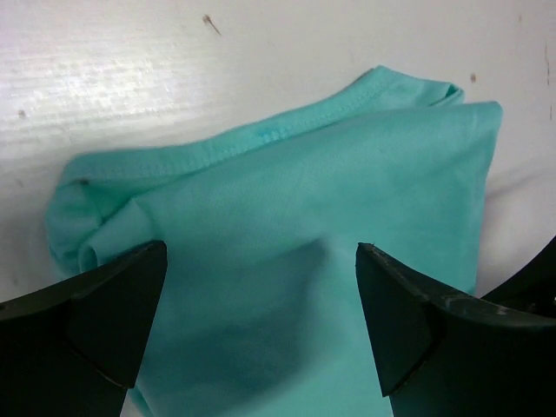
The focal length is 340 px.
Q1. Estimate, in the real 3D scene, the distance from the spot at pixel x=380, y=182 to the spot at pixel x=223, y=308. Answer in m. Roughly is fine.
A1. 0.11 m.

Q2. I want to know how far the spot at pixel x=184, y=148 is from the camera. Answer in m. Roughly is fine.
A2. 0.16 m.

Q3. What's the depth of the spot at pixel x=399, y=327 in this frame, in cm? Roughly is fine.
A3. 10 cm.

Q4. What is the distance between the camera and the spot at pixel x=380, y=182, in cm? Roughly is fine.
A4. 19 cm.

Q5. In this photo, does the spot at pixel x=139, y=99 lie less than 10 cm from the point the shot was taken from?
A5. Nope.

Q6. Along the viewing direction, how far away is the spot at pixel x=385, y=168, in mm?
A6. 192 mm.

